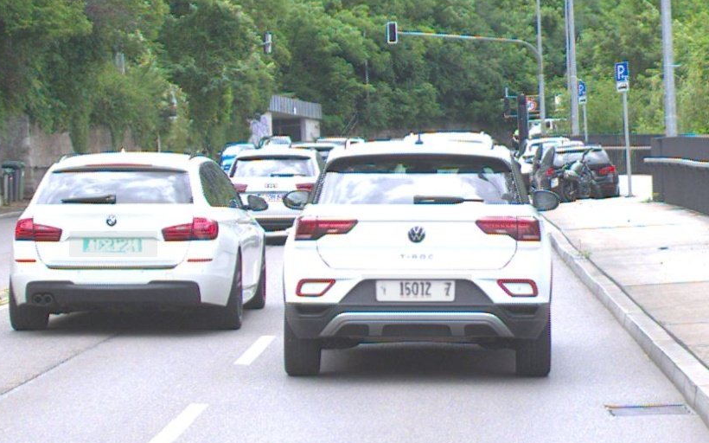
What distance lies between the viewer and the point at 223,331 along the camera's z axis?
23940mm

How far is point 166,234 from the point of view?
2298 centimetres

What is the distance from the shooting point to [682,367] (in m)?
20.4

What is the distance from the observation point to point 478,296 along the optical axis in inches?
721

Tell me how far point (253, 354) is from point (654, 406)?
4513mm

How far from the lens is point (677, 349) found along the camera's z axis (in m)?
21.1

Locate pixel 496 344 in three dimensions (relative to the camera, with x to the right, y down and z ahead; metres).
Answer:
(0.90, 0.77, 18.68)

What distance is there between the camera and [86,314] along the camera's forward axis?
78.6ft

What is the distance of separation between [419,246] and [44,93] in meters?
58.4

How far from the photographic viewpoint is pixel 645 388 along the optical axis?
1888 centimetres

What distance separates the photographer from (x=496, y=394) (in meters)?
18.5

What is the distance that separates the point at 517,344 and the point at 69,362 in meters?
3.66

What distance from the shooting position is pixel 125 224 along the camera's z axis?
23.0m

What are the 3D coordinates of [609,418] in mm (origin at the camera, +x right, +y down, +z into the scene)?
(1466, 1124, 17023)

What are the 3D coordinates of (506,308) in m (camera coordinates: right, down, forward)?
(0.95, 0.54, 18.49)

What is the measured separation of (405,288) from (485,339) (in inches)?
23.3
